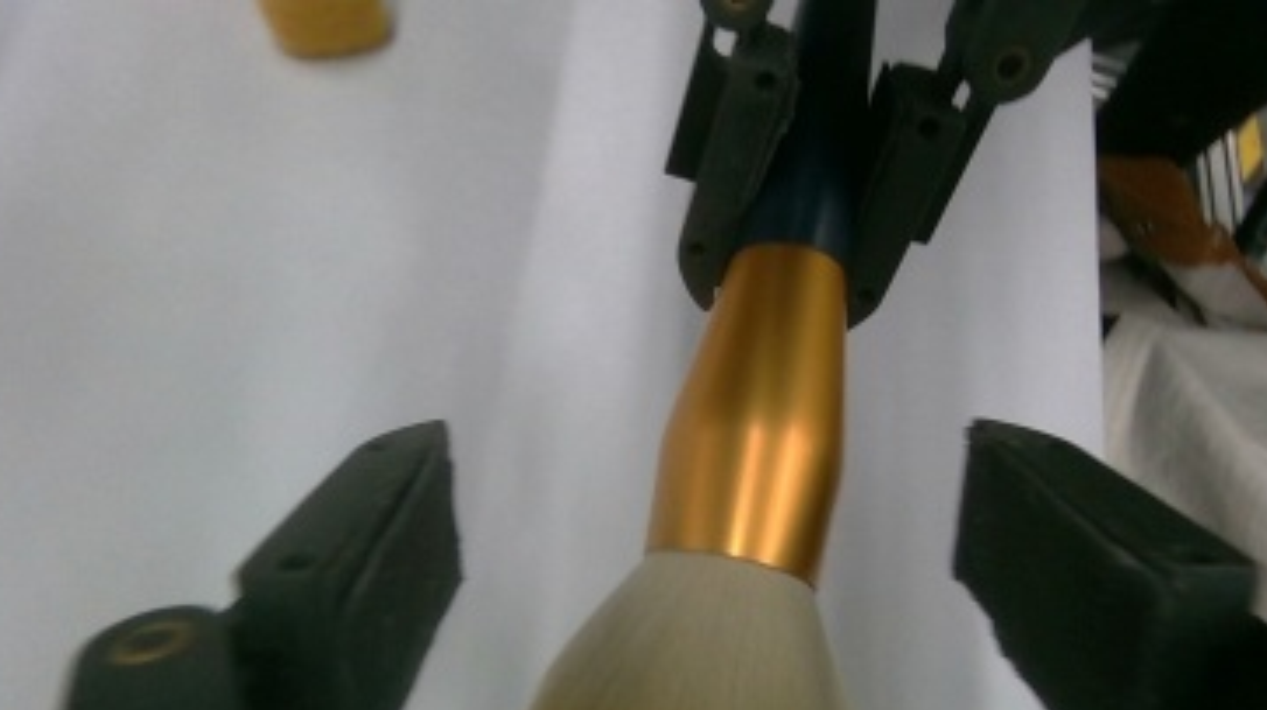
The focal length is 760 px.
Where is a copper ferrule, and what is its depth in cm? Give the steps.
Location: (754, 431)
Edge pixels: (685, 388), (843, 422)
Size in pixels = sqrt((843 - 685)^2 + (422 - 388)^2) = 162 px
Actual size: about 2.1 cm
Distance = focal length * actual size / size in pixels = 760 * 2.1 / 162 = 9.9 cm
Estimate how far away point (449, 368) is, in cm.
18.3
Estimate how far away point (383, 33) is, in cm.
20.1
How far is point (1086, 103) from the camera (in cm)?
25.9
